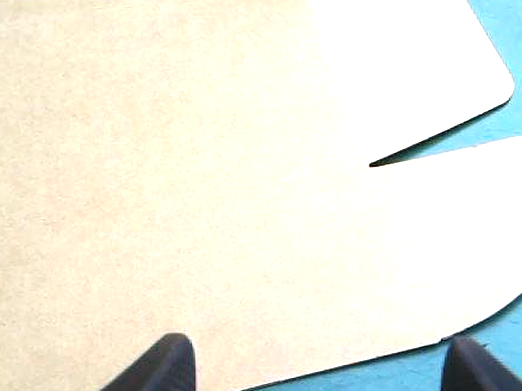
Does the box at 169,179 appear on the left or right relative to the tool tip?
left
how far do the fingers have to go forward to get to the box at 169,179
19.6 centimetres
